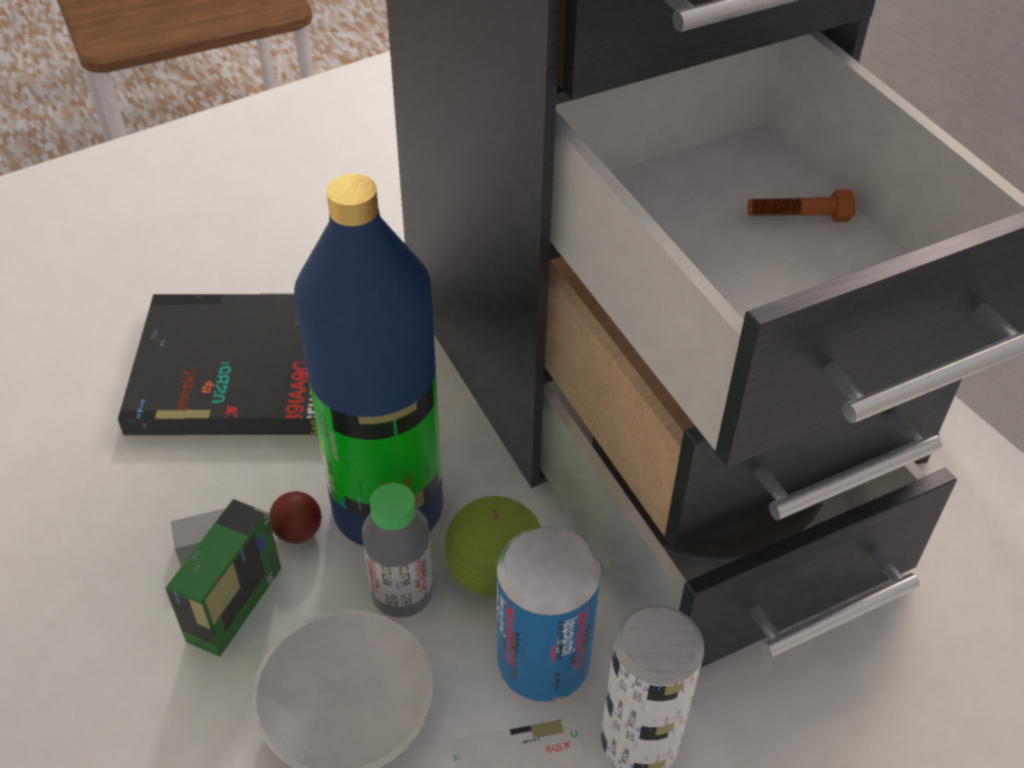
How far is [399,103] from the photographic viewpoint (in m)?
0.917

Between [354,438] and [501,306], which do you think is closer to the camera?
[354,438]

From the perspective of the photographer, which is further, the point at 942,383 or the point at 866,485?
the point at 866,485

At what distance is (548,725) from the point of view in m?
0.794

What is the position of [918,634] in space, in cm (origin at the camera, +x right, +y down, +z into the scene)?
(29.5, 18.2, 84.6)

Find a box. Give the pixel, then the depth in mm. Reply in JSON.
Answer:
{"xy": [224, 577], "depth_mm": 794}

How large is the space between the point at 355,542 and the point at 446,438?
0.124 meters

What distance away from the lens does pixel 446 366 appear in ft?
3.353

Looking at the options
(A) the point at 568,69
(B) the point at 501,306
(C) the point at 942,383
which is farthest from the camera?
(B) the point at 501,306

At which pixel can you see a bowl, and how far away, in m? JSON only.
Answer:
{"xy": [342, 691], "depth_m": 0.806}

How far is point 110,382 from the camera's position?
39.58 inches

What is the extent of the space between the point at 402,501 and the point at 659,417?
0.633 feet

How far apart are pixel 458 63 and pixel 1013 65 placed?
0.556 metres

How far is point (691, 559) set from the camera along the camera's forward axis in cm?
87.5

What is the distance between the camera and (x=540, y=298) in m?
0.780

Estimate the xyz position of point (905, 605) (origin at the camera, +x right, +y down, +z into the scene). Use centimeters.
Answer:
(29.1, 16.4, 86.2)

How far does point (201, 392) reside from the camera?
97.1 centimetres

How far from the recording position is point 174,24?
85.83 inches

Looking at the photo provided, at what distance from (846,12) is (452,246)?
0.344m
